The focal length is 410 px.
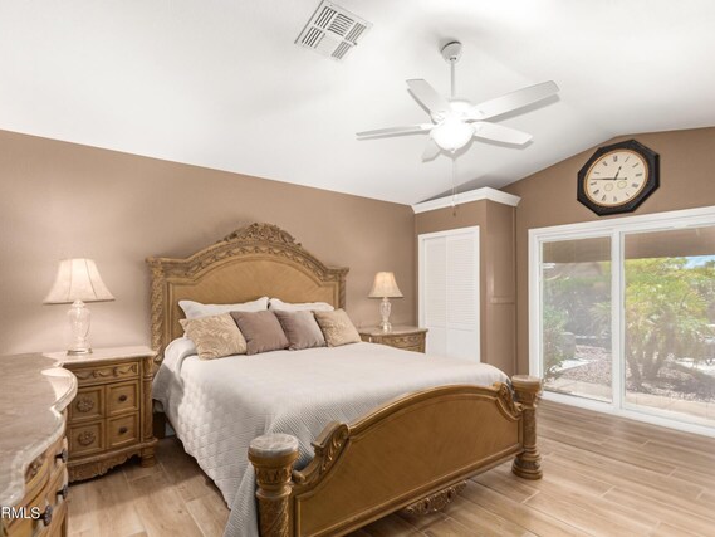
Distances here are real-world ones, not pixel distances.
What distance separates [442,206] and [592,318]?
6.70 feet

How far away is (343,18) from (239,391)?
6.91 feet

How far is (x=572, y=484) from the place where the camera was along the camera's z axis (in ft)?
8.53

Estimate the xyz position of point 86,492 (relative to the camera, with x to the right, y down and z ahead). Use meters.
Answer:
(-1.66, 1.37, 2.47)

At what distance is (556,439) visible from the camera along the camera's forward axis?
11.0 feet

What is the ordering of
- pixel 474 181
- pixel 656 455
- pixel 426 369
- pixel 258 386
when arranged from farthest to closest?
pixel 474 181, pixel 656 455, pixel 426 369, pixel 258 386

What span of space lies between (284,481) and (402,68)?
2572 millimetres

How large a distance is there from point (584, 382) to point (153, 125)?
4.75 m

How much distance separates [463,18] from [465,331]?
3.27m

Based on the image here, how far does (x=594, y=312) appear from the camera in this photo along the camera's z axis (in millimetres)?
4270

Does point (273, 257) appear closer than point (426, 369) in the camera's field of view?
No

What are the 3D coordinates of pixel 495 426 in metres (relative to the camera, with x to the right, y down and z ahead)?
(0.85, 0.97, 2.50)

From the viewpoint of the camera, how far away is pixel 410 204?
531 centimetres

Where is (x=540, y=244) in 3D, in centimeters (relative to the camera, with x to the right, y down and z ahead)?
(213, -28, 472)

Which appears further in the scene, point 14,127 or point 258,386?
point 14,127

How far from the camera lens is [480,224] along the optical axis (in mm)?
4554

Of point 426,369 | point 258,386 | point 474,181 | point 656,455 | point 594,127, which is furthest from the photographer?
point 474,181

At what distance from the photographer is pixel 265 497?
60.0 inches

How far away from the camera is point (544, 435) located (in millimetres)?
3443

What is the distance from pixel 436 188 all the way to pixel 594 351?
2.49 meters

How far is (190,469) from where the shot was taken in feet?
9.17

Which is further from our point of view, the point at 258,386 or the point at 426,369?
the point at 426,369

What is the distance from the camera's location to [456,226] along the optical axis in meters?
4.82
